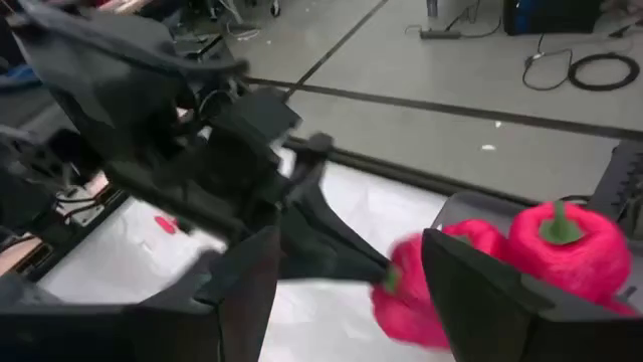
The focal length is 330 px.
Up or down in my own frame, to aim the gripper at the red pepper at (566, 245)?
Down
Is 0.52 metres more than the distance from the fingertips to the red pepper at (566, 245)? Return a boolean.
True
